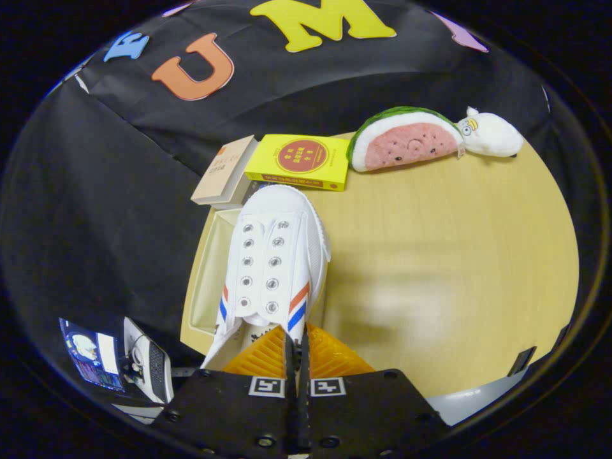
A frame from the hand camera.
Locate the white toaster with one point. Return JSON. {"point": null}
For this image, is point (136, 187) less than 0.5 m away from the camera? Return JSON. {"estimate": false}
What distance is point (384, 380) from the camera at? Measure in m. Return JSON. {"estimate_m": 0.057}
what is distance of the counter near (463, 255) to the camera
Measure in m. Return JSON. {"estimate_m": 0.305}
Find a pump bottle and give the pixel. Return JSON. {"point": null}
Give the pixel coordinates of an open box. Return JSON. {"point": [206, 280]}
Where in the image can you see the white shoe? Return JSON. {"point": [275, 255]}
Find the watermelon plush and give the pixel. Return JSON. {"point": [403, 140]}
